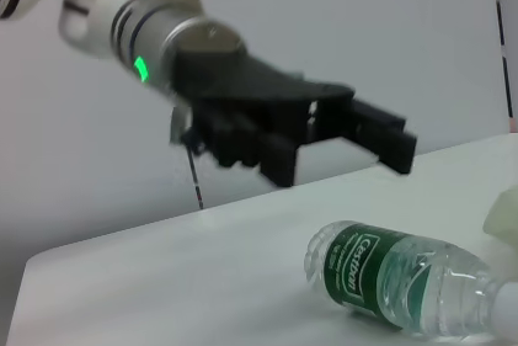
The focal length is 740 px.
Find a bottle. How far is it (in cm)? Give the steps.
Position in the image: (425, 286)
Endpoints: (415, 332), (438, 240)
Size in the image = sqrt((438 - 415)^2 + (332 - 240)^2) = 95 px
Real size ≈ 5.9 cm
Depth = focal length * real size / size in the image = 740 * 5.9 / 95 = 46.0 cm
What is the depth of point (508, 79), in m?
0.943
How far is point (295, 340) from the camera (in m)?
0.501
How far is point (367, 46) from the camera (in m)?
0.890
